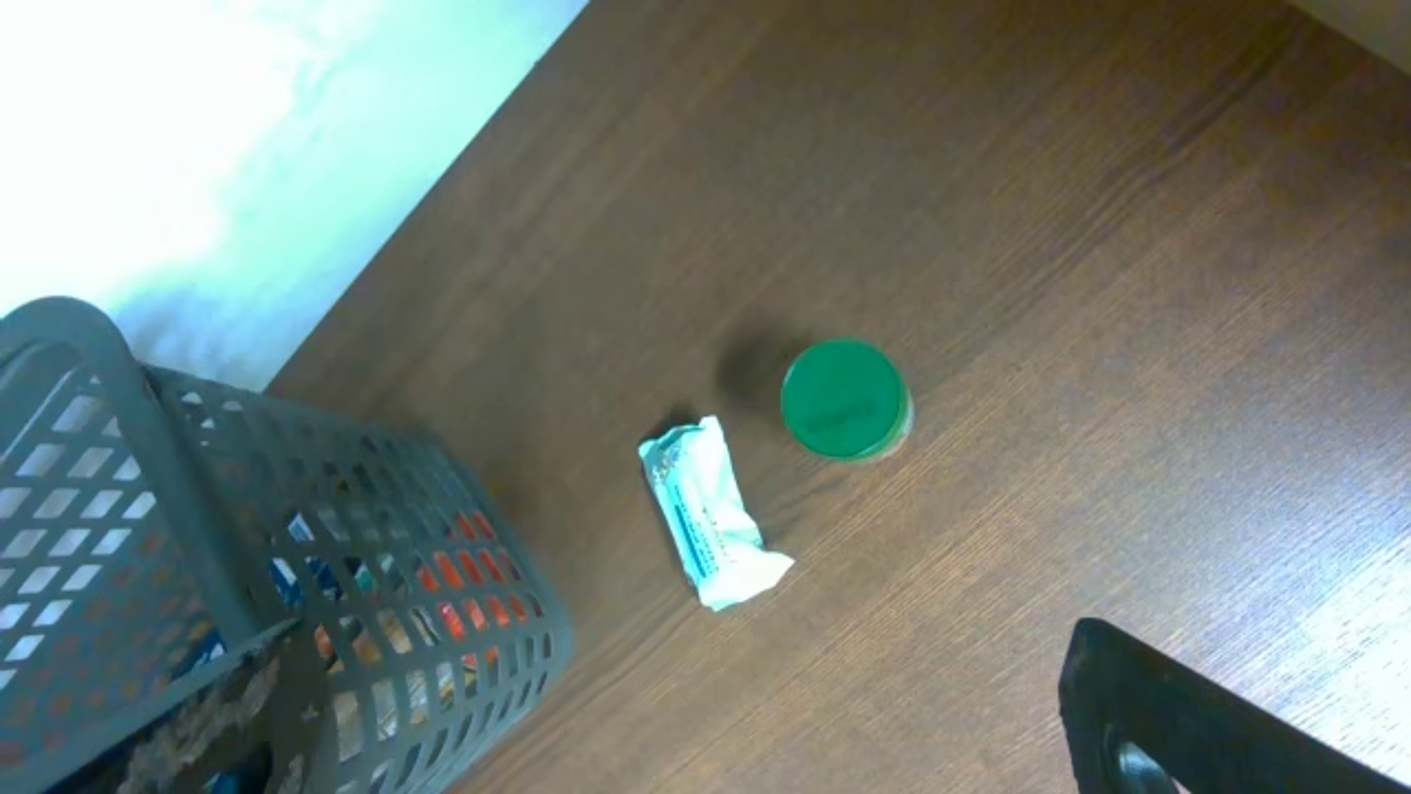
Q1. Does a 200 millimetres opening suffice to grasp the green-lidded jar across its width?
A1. yep

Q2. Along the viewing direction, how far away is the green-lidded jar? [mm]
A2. ~389 millimetres

